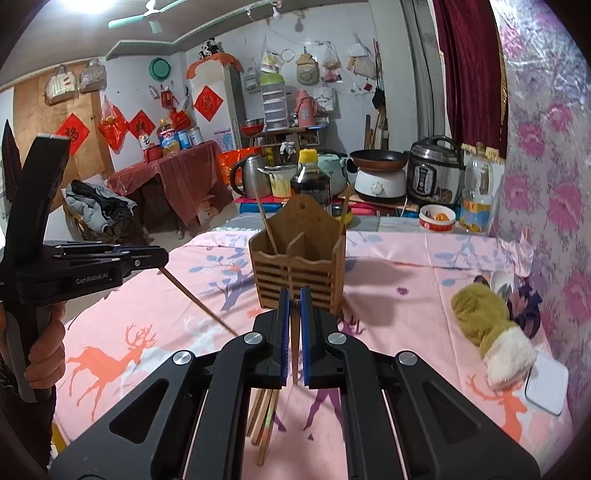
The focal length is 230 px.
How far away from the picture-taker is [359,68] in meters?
1.767

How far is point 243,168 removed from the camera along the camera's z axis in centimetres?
110.6

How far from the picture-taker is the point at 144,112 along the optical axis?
1.998 m

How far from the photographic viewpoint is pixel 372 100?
1.924m

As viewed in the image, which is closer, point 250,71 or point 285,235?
point 285,235

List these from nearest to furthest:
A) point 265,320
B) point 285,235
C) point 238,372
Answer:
point 238,372, point 265,320, point 285,235

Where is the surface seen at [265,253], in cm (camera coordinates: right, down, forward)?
(-5.4, 2.9, 39.0)

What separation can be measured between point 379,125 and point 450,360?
226.9cm

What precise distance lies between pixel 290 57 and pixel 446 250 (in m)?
2.479

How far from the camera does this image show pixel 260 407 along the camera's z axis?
0.222 metres

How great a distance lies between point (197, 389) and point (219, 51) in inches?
118.73

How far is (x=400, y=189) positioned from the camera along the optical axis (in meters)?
0.839

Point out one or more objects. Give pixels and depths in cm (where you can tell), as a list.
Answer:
- slatted wooden utensil holder [299,269]: 34.1 cm
- white lidded box [546,384]
- chopstick [198,302]
- olive plush mitten [480,317]: 23.9 cm

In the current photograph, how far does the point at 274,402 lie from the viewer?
0.228 m

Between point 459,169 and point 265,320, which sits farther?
point 459,169

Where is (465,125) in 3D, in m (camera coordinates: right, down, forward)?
(0.722, -0.473, 0.681)

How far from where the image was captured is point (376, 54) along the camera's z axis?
1602 mm

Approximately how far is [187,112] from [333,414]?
327.1 cm
